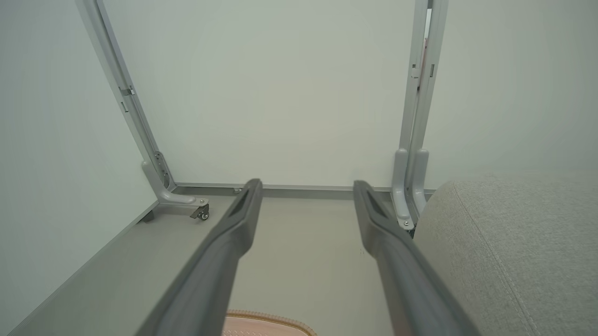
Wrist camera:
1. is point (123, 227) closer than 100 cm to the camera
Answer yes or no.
yes
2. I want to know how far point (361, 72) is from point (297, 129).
Point (297, 129) lies at a distance from point (361, 72) of about 27.4 cm.
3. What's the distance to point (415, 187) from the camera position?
Point (415, 187) lies at roughly 79.5 cm from the camera.
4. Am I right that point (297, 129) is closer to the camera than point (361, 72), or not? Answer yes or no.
no
